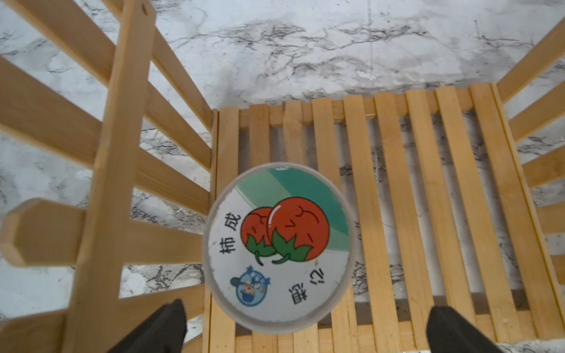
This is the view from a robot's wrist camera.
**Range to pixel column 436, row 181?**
226 mm

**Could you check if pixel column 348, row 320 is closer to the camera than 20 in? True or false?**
true

